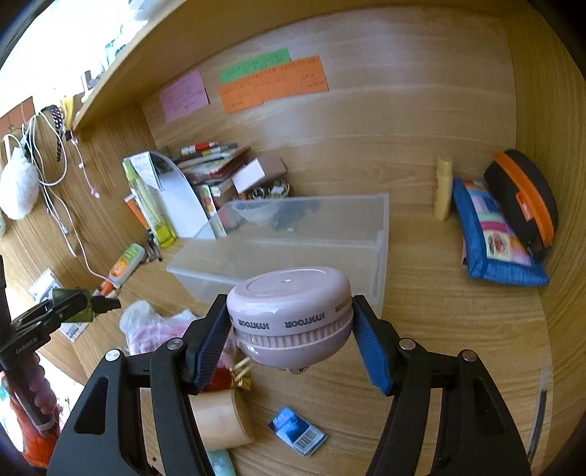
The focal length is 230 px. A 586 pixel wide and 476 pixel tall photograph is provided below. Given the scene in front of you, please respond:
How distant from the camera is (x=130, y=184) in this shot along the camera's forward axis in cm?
37.4

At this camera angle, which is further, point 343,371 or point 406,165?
point 406,165

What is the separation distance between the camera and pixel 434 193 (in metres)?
0.304

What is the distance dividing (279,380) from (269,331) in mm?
152

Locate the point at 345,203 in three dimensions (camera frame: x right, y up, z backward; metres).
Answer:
(0.073, 0.053, -0.291)

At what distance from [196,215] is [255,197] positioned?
0.421 ft

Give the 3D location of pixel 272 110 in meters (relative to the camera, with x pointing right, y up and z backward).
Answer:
(-0.031, 0.236, -0.353)

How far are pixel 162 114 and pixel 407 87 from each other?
52.8cm

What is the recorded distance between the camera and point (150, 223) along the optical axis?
1.398 feet

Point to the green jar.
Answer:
(77, 315)

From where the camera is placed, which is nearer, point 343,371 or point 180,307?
point 343,371

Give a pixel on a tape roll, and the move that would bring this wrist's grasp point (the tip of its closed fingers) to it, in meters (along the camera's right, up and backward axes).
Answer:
(220, 421), offset (-0.053, -0.097, 0.004)

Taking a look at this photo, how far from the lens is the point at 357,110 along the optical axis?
30.1cm

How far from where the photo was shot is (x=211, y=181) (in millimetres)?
376

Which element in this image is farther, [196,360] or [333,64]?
[333,64]

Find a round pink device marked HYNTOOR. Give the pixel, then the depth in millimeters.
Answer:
(289, 308), 82 millimeters

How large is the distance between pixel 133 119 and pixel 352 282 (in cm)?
62.5

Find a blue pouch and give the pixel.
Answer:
(491, 234)

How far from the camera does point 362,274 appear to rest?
27.6 cm

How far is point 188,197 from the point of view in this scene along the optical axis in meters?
0.390

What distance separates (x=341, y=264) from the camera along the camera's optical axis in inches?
11.74
